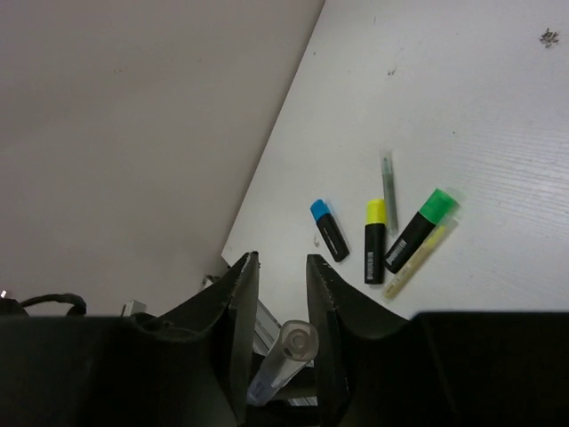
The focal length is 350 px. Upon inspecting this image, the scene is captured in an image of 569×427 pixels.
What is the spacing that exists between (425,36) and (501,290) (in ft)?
1.153

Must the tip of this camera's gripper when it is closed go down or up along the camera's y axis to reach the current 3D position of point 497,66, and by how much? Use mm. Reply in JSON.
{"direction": "up", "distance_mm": 179}

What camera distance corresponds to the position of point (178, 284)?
0.767m

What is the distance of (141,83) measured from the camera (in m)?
0.622

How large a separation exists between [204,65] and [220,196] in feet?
0.865

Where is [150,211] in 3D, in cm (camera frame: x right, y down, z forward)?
(-25.9, -0.1, 69.3)

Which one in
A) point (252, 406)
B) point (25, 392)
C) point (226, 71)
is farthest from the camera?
point (226, 71)

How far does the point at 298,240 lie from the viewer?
0.569 m

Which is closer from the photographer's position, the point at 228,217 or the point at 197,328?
the point at 197,328

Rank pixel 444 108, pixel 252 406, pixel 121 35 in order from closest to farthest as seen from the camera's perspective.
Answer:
pixel 252 406
pixel 444 108
pixel 121 35

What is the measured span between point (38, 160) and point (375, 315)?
660 mm

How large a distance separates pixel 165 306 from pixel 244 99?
1.565 ft

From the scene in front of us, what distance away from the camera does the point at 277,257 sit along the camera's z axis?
23.70 inches

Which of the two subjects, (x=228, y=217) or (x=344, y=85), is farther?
(x=228, y=217)

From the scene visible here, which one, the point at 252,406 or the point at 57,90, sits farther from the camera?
the point at 57,90

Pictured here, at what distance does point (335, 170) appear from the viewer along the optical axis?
544mm

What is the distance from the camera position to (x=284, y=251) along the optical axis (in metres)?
0.593

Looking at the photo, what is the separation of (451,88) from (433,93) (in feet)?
0.076

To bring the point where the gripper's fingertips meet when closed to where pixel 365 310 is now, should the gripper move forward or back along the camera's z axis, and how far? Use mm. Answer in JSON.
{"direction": "back", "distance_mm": 66}

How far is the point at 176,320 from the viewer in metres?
0.078

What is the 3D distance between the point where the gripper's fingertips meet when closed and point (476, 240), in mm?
270

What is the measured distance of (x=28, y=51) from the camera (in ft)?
1.738

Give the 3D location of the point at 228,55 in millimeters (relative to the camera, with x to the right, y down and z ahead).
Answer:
(-105, -307, 685)

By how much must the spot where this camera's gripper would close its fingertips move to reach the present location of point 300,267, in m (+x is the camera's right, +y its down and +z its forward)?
(0.030, 0.065, 0.398)

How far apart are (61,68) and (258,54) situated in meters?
0.356

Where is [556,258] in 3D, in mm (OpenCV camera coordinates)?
(225, 38, 284)

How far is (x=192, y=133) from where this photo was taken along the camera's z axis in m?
0.693
